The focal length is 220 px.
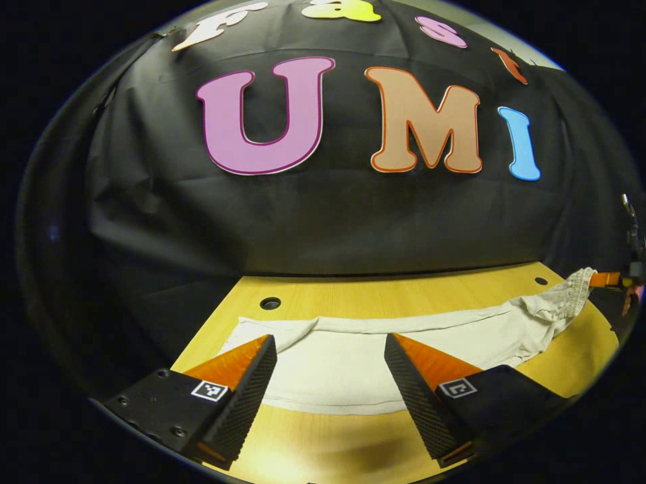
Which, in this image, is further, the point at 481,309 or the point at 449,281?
the point at 449,281

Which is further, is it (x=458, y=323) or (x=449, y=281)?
(x=449, y=281)

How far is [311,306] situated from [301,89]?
0.563 m

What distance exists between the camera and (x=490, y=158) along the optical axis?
405mm

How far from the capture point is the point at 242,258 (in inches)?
22.72

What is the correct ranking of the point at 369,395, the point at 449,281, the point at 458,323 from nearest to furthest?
the point at 369,395
the point at 458,323
the point at 449,281

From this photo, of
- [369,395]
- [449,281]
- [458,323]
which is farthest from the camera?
[449,281]

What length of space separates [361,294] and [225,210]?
42.4 cm

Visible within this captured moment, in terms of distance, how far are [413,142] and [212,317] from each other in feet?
2.178

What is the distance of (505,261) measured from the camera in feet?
1.836

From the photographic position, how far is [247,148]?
0.415m

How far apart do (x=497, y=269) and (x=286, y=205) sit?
744mm

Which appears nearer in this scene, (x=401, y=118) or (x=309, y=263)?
(x=401, y=118)

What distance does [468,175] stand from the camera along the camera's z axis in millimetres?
438

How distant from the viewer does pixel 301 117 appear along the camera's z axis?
379 mm

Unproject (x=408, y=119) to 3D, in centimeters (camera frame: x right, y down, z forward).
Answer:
(18.5, -30.9, 37.5)

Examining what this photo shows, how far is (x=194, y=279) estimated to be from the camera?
57.2 centimetres

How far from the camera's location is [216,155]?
16.54 inches

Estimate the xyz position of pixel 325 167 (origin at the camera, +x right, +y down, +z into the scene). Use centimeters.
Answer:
(0.4, -18.3, 44.2)

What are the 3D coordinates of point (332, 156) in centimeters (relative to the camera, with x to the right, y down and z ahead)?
(1.8, -20.8, 42.9)

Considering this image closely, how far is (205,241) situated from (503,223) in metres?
0.892

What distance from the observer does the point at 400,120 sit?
0.379m

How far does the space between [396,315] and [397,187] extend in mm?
335
